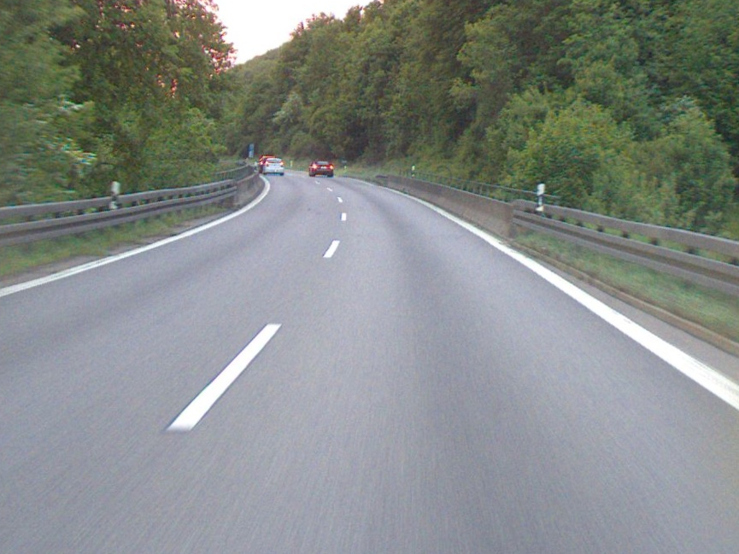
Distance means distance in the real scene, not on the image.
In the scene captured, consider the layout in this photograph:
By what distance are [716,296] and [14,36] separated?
17358mm

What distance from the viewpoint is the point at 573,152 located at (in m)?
65.3

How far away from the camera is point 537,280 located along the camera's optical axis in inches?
846

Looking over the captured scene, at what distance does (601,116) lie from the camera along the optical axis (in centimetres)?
7546

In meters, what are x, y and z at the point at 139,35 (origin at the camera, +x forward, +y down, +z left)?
(50.57, -8.40, 8.36)

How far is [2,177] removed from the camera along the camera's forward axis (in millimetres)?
28563

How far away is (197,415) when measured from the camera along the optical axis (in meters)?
9.20

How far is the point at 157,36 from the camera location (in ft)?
168

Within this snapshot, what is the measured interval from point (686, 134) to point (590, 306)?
56.4 meters

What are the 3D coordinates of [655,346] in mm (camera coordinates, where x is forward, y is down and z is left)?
(13212, 637, -2758)

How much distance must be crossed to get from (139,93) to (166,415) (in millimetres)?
49599

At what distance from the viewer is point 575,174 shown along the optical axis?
66018 mm

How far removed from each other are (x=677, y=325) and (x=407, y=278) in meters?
7.02

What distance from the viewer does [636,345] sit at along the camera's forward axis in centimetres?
1317

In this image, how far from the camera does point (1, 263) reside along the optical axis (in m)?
21.3

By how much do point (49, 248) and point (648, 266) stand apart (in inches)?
439

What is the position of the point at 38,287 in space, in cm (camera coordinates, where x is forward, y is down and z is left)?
(1955, 13, 458)
